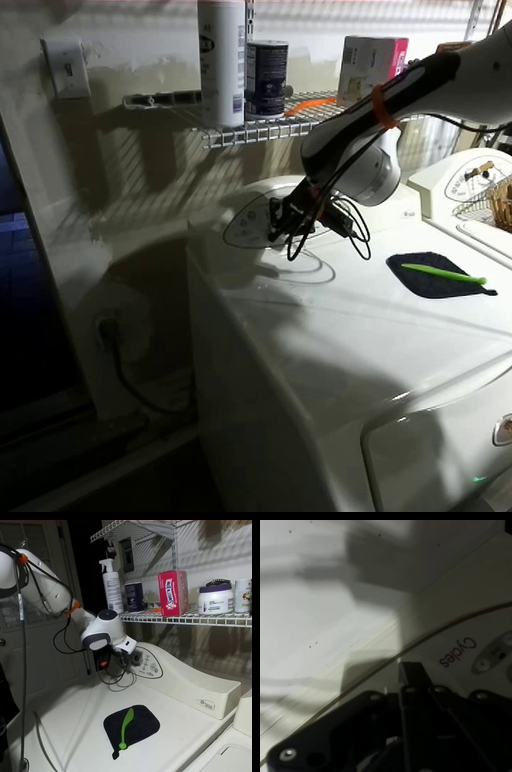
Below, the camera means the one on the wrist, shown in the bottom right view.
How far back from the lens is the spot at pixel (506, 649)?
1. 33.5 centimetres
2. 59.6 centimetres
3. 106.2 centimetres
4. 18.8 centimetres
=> 4
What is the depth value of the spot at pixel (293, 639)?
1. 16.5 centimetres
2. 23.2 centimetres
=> 1
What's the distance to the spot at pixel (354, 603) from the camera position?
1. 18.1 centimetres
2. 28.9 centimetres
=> 1
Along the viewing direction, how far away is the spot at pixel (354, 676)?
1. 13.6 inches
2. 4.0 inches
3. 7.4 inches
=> 3
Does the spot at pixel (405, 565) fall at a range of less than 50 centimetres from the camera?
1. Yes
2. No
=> 1
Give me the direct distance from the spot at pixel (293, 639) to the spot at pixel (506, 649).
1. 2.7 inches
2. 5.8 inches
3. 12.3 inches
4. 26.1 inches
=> 2
